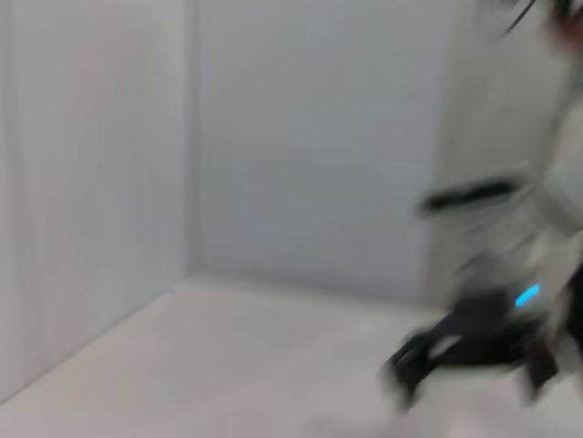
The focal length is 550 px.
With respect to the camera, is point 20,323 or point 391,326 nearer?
point 20,323

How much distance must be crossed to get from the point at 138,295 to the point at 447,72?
21.64 inches

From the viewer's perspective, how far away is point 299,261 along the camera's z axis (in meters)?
0.901

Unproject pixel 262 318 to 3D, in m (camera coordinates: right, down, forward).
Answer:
(-0.031, 0.137, 0.778)

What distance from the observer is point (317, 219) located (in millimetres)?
877

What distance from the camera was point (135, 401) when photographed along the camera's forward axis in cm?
57.0

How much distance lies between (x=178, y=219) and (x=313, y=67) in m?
0.313

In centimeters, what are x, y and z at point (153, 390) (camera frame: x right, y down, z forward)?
(-14.0, 17.9, 59.3)

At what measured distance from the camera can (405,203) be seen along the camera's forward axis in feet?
2.779

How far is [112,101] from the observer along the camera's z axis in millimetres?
690

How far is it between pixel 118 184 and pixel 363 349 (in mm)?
381

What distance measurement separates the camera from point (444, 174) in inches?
33.27

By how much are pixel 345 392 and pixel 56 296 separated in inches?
13.47

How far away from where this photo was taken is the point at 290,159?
0.860 meters

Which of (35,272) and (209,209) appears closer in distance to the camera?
(35,272)

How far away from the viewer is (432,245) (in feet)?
2.817

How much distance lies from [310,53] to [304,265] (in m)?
0.329

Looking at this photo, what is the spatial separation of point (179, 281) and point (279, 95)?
33.6 cm

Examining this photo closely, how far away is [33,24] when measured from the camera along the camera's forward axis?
0.555m

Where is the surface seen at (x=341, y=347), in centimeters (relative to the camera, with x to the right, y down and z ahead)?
(7.2, 16.1, 71.1)

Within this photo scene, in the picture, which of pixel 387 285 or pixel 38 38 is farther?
pixel 387 285
